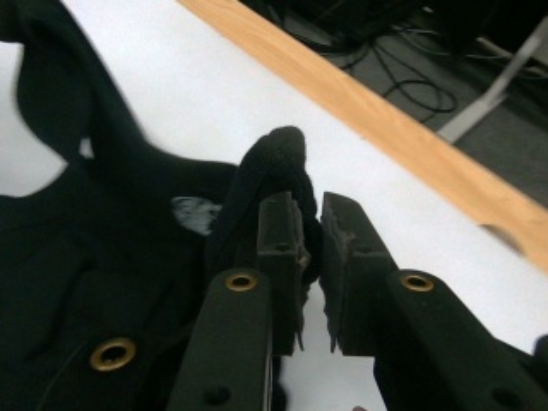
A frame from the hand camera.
Straight-line distance, the surface at (305, 192) to the surface at (381, 71) (metres)? Return JSON.
=> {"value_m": 1.658}
Depth to the surface at (381, 71), please. Use metres. Return JSON.
=> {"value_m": 1.608}
What's the z-distance of the surface at (530, 84) from the camera (metres)? Return JSON.
=> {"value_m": 1.681}
delta depth the surface at (434, 201) vs the surface at (305, 192) (metres)? Return JSON.
=> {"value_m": 0.203}
Depth reading at the surface at (338, 264) (metres)? Return JSON.
=> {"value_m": 0.082}
